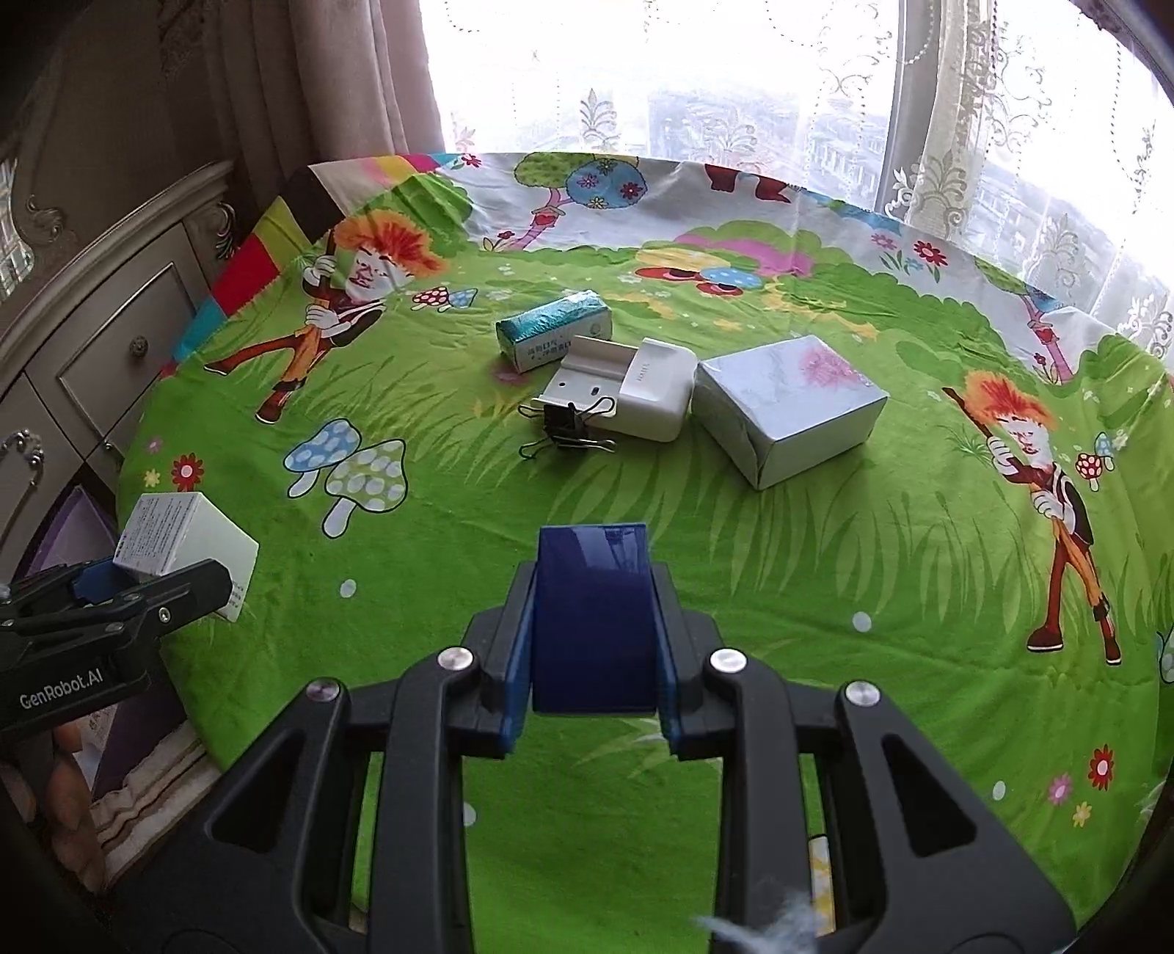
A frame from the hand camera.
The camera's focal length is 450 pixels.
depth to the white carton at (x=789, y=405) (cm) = 20.1
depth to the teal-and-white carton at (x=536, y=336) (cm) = 26.6
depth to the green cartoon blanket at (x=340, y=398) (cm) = 27.5
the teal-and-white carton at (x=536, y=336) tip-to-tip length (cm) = 7.3
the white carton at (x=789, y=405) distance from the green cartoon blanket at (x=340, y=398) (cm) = 27.9
